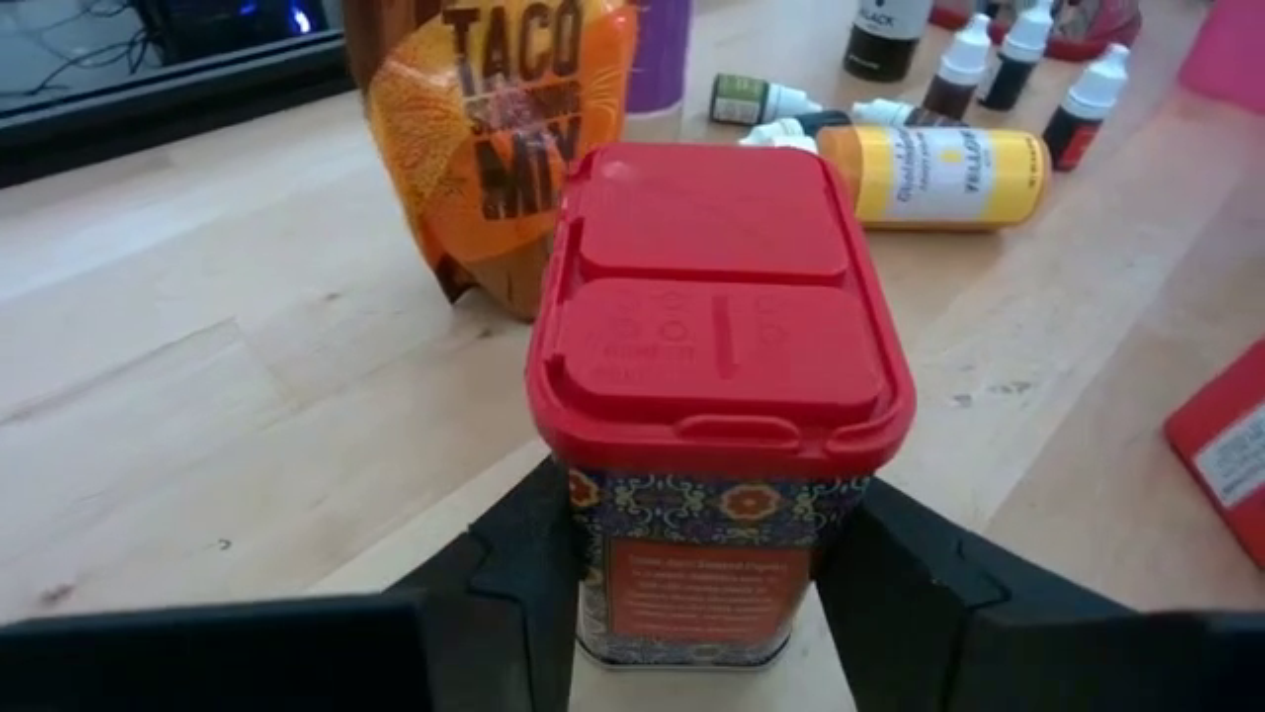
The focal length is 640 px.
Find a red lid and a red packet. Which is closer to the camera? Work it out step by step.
Red lid: at (718, 358), depth ~ 6.8 cm
Red packet: at (1214, 428), depth ~ 15.9 cm
Comparison: 6.8 < 15.9
Closer: red lid
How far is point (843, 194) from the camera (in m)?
0.090
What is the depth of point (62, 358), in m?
0.166
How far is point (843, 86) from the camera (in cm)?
31.9
